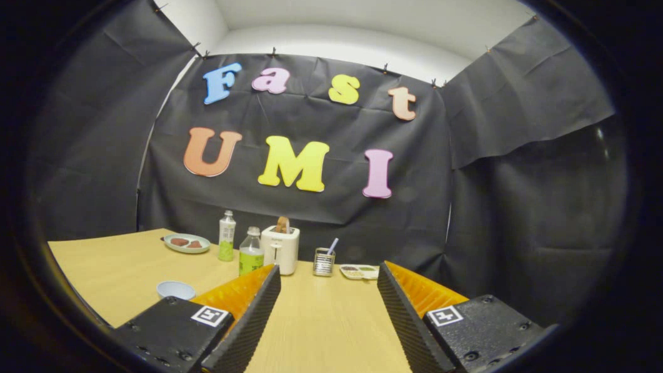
A string stretched from pixel 432,111 to pixel 185,147 would measure 144 cm.
The camera's distance to pixel 294,62 comes out to 102 cm.
Going straight from pixel 369,132 to pixel 252,47 covers 114 cm.
Pixel 185,147 sits 87 cm from the camera.
The camera's distance to pixel 238,225 comes out to 87 cm.
